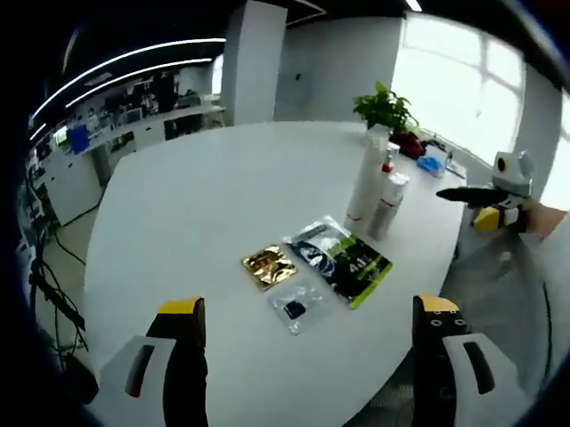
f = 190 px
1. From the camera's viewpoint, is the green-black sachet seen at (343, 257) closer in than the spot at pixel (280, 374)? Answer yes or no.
No.
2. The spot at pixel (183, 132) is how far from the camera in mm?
2191
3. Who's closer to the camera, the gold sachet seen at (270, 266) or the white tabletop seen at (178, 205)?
gold sachet
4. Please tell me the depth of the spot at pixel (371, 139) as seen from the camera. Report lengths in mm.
238
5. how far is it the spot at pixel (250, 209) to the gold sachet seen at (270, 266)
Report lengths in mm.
144
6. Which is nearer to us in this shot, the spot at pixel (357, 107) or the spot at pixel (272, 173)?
spot at pixel (272, 173)
